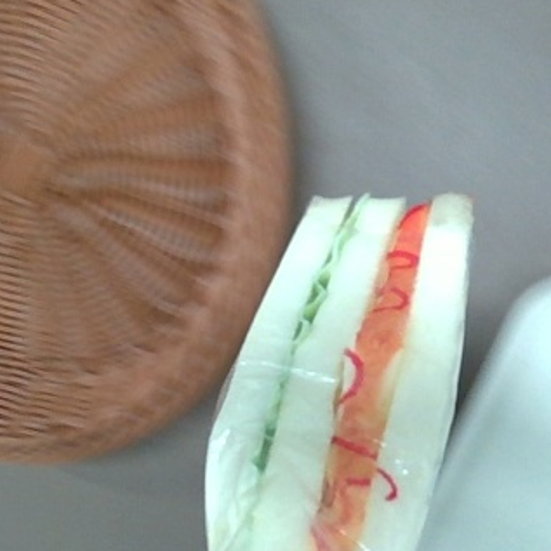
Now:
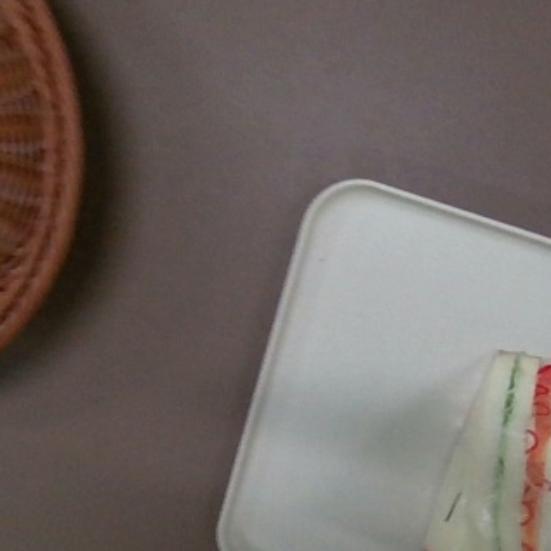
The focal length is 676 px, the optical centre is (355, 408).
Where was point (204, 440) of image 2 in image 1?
hidden
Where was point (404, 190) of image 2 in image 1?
out of view
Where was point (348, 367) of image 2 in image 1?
[532, 481]
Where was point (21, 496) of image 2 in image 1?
out of view
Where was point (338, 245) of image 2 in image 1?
[545, 347]
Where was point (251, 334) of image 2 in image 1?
hidden
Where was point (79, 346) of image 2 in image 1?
hidden
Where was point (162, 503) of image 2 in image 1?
out of view
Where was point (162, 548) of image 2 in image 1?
out of view
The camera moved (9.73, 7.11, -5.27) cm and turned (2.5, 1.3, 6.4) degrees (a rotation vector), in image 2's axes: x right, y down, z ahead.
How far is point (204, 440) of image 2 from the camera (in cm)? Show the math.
In image 1: hidden, so can't triangulate
Estimated depth ≈ 44.0 cm
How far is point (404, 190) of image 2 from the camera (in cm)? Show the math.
In image 1: out of view, so can't triangulate
Estimated depth ≈ 39.5 cm
